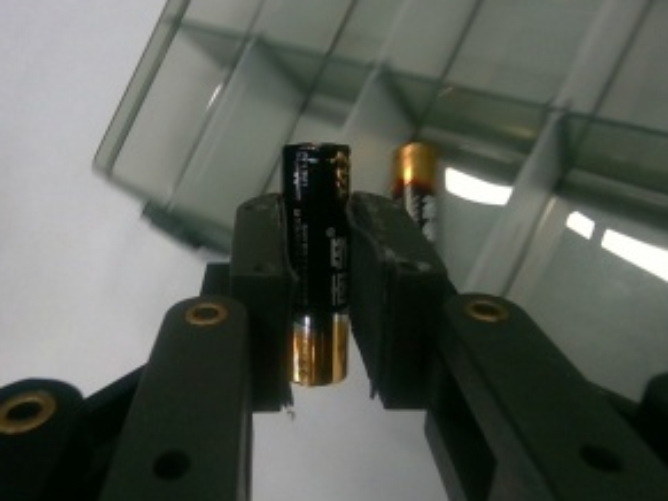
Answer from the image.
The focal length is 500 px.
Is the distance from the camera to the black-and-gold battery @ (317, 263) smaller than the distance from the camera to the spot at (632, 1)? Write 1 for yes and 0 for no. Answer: 1
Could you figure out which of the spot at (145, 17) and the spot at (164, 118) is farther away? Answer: The spot at (145, 17), by depth.
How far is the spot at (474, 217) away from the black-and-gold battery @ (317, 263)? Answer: They're about 0.083 m apart.
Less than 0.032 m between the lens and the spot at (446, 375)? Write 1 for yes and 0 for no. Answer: 0
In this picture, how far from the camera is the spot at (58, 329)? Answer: It's about 0.235 m away.
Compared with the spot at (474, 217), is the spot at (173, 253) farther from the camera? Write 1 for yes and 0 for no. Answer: 1
